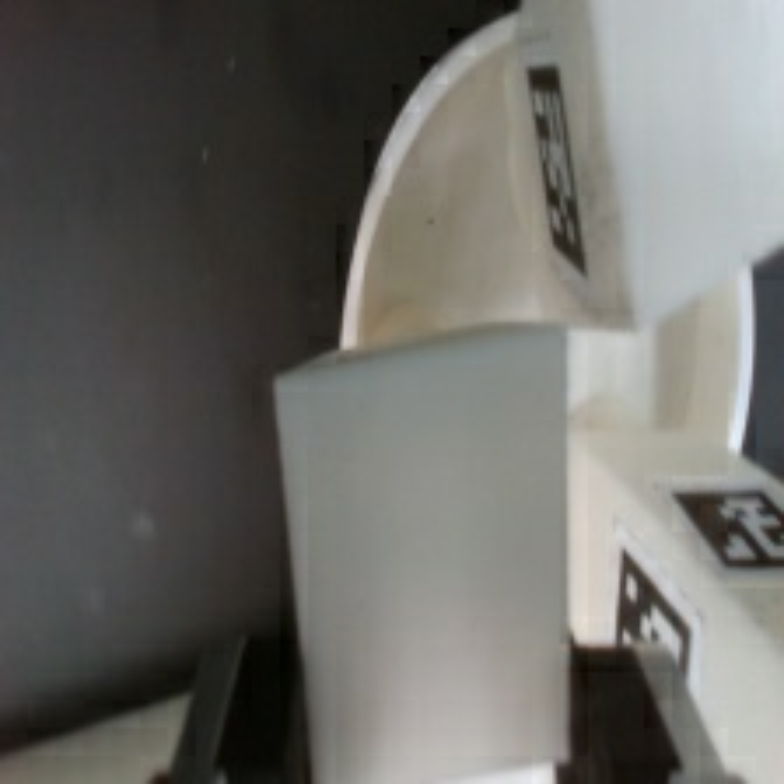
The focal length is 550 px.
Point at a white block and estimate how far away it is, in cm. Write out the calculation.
Position in the image: (425, 484)
Edges: (294, 572), (565, 545)
Apparent size = sqrt((565 - 294)^2 + (572 - 545)^2) = 272 px
Real size ≈ 4.0 cm
Distance from the camera = focal length * real size / apparent size = 550 * 4.0 / 272 = 8.1 cm
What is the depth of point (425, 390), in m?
0.08
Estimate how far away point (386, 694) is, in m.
0.08
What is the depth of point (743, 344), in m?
0.14
